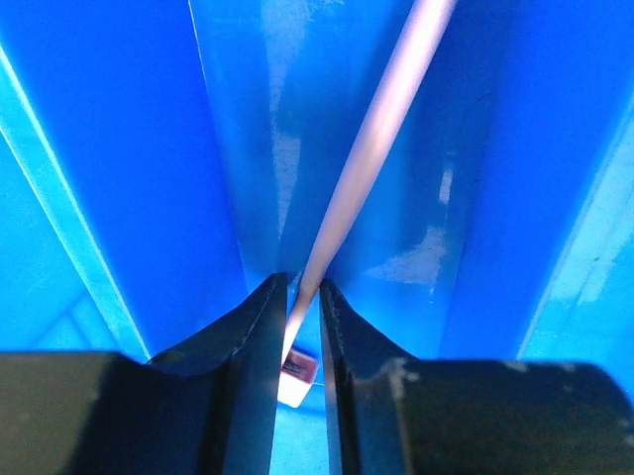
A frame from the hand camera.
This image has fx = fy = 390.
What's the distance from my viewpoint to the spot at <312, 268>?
13.0 centimetres
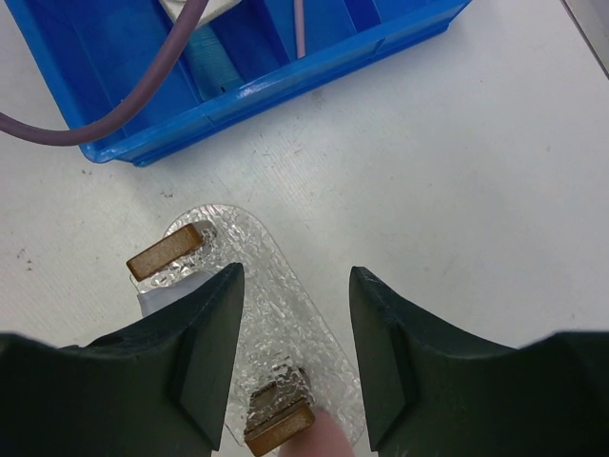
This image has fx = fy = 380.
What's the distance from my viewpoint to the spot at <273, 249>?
37.3 centimetres
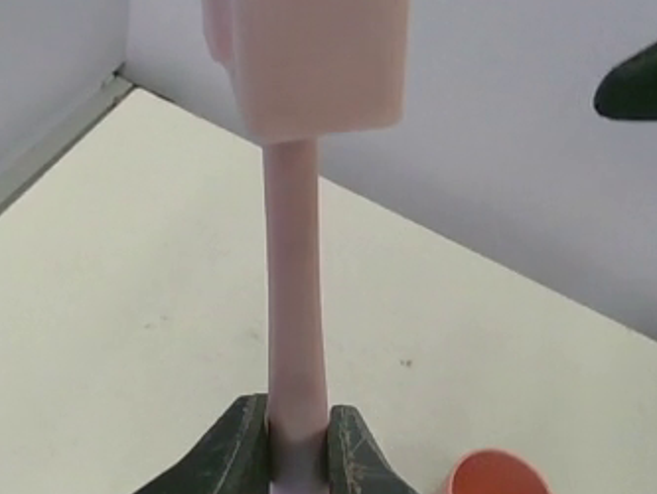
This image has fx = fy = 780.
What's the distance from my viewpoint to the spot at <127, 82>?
88.5 centimetres
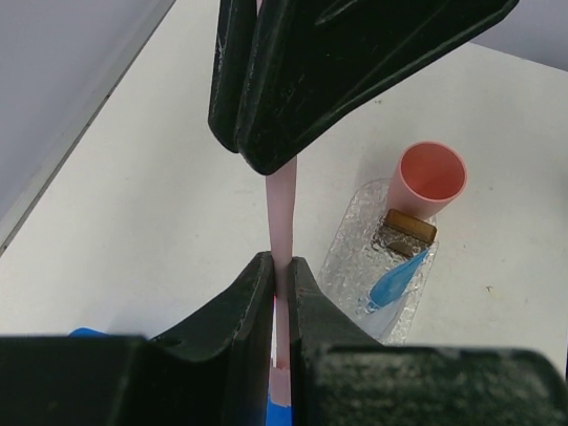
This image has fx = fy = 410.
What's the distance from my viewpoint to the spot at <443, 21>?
10.4 centimetres
